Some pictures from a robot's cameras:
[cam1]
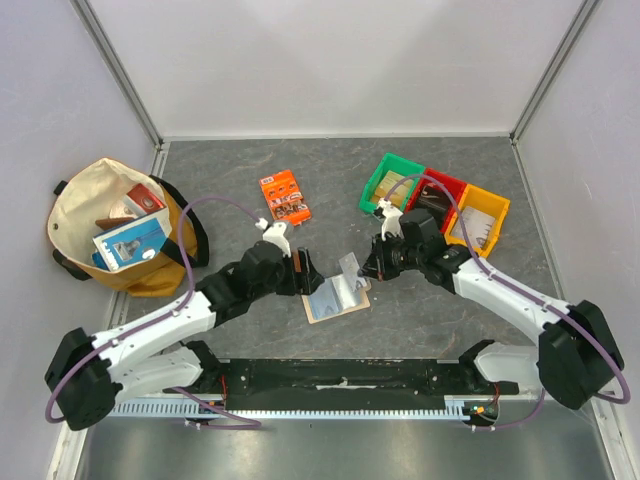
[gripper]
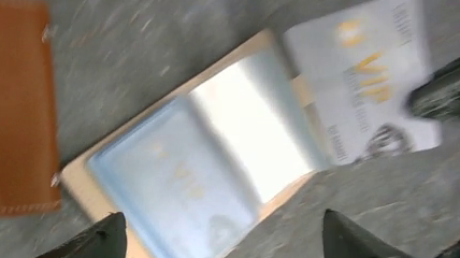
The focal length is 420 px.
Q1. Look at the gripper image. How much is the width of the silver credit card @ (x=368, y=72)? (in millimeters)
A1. Approx. 54 mm

